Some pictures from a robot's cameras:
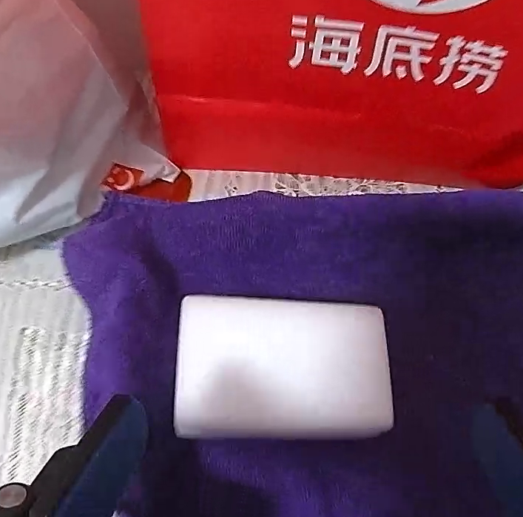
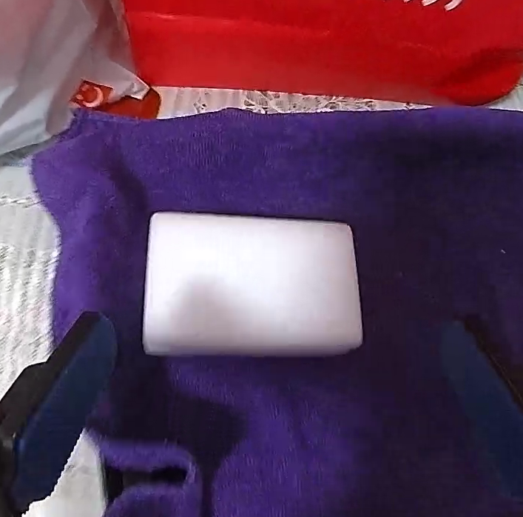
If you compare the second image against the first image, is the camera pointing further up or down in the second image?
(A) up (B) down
(B)

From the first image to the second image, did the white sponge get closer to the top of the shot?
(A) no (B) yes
(B)

